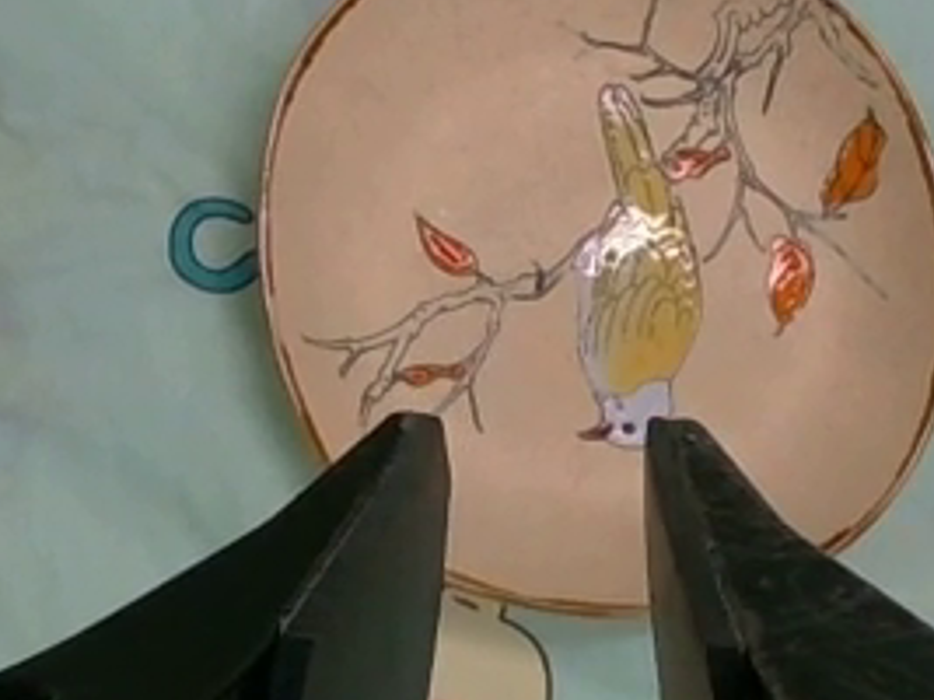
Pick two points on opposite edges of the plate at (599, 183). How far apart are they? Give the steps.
Actual span ≈ 19.4 cm
Edge pixels: (279, 353), (927, 152)
Apparent span = √((927 − 279)² + (353 − 152)²) = 678 px
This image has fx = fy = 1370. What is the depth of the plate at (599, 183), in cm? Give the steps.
Distance from the camera = focal length × actual span / apparent span = 1370 × 19.4 / 678 = 39.2 cm
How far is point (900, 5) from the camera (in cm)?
43.0
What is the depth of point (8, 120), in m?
0.359
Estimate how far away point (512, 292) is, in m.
0.377
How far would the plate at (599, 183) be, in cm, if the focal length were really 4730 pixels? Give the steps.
Distance from the camera = focal length × actual span / apparent span = 4730 × 19.4 / 678 = 135.3 cm
